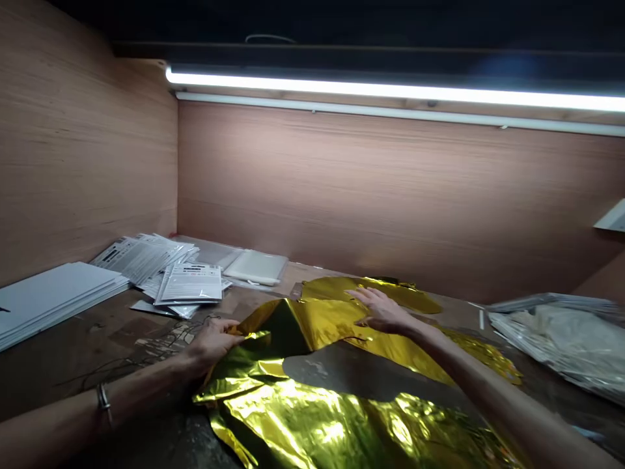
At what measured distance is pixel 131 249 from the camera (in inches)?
16.92

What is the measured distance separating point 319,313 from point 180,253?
411 millimetres

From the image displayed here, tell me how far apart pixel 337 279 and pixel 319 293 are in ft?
0.421

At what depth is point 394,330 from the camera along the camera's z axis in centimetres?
32.7

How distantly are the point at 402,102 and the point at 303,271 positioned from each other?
60.6 cm

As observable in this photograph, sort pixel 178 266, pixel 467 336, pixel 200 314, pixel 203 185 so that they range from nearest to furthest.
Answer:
pixel 200 314 < pixel 178 266 < pixel 467 336 < pixel 203 185

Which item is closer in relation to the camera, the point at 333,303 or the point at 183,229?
the point at 333,303

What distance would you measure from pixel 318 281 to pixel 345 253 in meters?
0.160

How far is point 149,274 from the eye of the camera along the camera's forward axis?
1.359 ft

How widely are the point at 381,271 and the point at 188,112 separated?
2.803 ft

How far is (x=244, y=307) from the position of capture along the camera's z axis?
0.429 metres

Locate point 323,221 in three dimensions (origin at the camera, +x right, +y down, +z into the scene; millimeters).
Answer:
(26, -52, 647)

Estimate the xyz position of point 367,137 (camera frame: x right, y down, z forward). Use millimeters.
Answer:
(126, -311, 534)

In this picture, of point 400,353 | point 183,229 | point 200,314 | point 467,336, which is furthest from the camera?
point 183,229

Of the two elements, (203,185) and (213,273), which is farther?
(203,185)

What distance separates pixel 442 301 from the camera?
0.694 meters

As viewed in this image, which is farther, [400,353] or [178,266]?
[178,266]

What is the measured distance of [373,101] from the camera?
48.1 centimetres

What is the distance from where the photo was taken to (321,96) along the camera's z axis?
473 mm

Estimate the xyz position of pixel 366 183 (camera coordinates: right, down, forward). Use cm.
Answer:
(13.5, -17.9, 58.7)

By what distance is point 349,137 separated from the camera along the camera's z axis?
0.534m

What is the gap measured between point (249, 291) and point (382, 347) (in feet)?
1.012

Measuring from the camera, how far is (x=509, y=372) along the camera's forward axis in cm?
46.4
